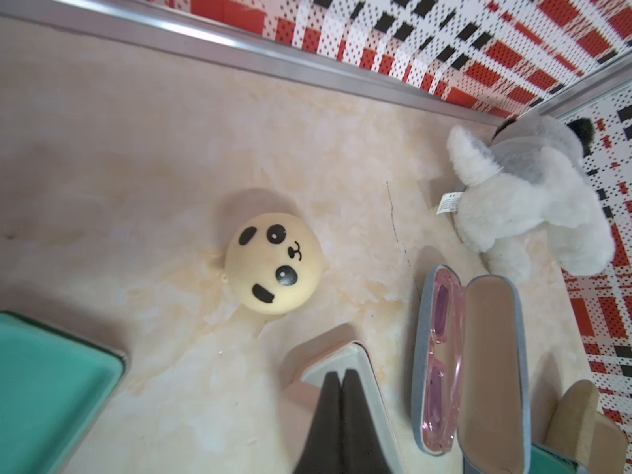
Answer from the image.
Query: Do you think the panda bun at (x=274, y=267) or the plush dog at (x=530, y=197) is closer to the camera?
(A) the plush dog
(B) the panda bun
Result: B
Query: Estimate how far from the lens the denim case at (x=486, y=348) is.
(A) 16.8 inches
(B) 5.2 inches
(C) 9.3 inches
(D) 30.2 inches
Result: C
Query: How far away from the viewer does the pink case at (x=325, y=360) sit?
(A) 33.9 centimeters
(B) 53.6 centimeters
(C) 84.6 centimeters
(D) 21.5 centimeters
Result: D
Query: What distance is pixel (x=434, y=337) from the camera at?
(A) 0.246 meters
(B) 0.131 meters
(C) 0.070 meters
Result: A
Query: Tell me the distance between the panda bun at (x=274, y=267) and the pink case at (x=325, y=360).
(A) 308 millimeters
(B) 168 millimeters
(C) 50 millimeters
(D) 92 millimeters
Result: D
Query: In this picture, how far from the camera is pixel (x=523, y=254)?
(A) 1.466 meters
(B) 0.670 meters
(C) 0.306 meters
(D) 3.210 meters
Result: C
